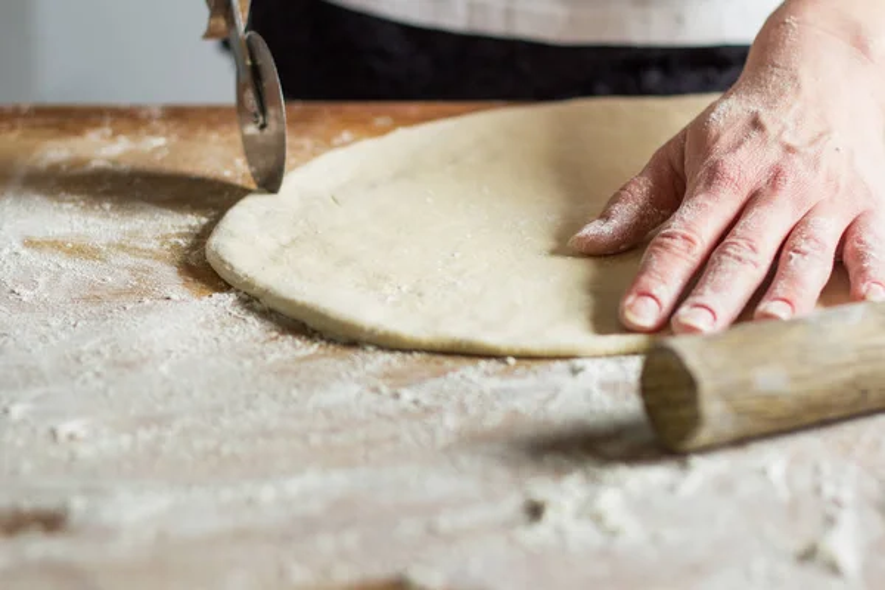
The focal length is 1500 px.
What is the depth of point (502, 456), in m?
0.506
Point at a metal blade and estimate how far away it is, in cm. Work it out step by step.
Pixel: (263, 115)
Edge pixels: (254, 33), (272, 192)
Size in the image = √((272 − 254)² + (192 − 33)²) = 160 px
Real size ≈ 7.4 cm
Depth = focal length × real size / size in the image = 1500 × 7.4 / 160 = 69.4 cm
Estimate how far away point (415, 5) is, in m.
0.816
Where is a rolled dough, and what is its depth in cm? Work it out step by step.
Pixel: (459, 233)
Edge pixels: (216, 269), (840, 273)
Size in the image = √((840 − 216)² + (273 − 269)²) = 624 px
Real size ≈ 27.2 cm
Depth = focal length × real size / size in the image = 1500 × 27.2 / 624 = 65.4 cm
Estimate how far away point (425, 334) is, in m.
0.568
